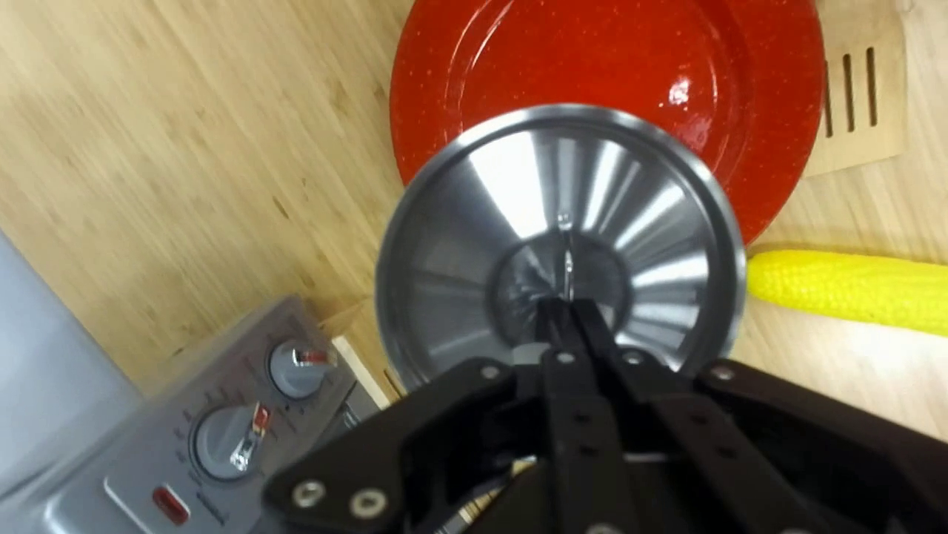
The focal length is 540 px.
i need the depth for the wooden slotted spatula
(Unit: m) 0.327m.
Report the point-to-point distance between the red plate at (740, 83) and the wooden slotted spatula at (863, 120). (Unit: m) 0.078m.
